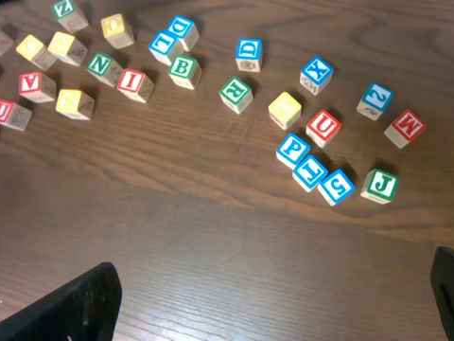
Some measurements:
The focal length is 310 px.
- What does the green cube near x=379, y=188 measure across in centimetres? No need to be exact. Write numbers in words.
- Three centimetres
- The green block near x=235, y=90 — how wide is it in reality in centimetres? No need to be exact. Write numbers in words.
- Three centimetres
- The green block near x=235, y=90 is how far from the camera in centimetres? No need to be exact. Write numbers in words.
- Thirty-eight centimetres
